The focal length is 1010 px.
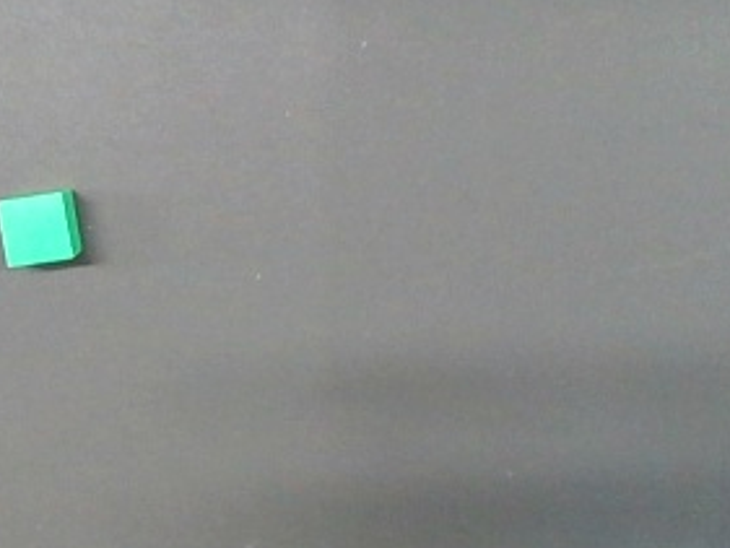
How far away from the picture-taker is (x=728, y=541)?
61.9 centimetres

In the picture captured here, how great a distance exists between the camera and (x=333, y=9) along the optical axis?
0.55m

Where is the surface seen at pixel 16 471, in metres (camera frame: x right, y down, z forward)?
(-0.202, 0.115, 0.559)

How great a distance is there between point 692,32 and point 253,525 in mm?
365

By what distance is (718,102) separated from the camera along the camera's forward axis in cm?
58.6

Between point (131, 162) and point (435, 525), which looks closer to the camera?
point (131, 162)

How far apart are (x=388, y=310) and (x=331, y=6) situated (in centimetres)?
16.7

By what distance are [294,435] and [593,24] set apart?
27.6cm

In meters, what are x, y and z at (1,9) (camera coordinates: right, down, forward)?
(-0.194, -0.141, 0.528)

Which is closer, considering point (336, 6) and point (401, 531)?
point (336, 6)

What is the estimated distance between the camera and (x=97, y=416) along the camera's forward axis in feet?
1.84

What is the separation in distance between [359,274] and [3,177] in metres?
0.20

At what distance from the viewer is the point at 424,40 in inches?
22.01

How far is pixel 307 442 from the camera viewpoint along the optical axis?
1.897ft

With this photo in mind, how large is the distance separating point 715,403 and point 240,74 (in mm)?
330

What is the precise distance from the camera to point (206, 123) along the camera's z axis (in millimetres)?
548

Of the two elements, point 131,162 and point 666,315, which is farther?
point 666,315

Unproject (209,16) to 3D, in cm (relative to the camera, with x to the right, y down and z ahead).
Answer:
(-8.4, -13.6, 54.2)

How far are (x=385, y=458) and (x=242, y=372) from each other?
0.320ft

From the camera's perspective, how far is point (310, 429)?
1.895 feet

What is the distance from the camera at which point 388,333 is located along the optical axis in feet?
1.89
